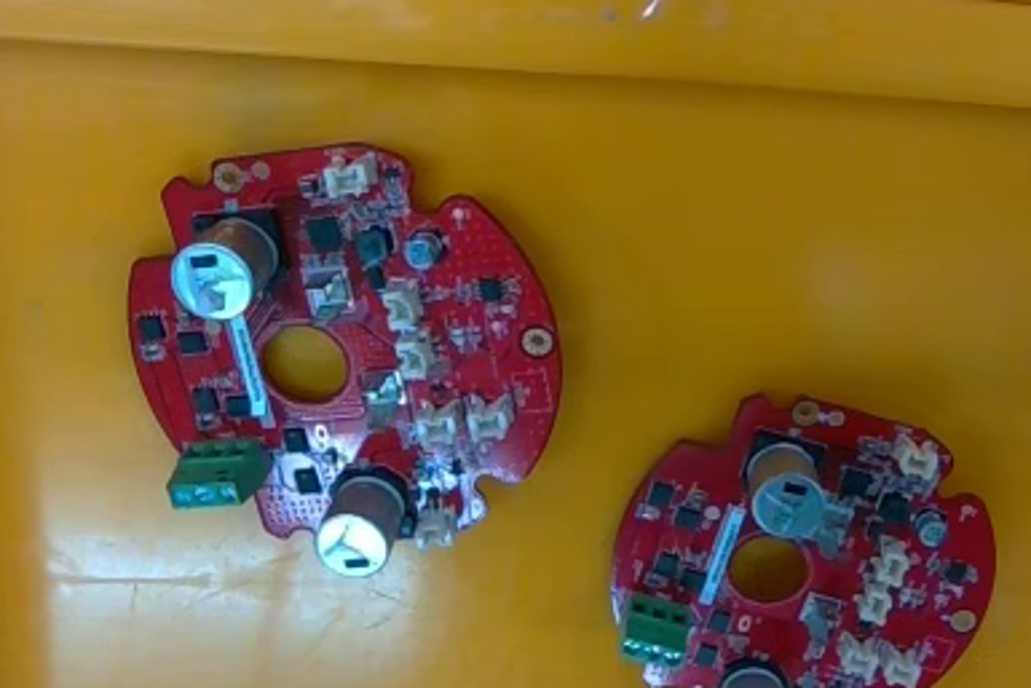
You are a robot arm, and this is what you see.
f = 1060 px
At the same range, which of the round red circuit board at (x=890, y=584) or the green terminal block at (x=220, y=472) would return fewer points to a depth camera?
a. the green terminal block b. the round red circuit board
a.
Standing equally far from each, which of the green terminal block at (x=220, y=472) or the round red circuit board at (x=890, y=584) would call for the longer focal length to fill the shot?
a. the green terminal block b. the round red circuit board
a.
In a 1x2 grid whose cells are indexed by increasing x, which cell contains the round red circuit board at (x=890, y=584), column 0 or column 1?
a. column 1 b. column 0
a.
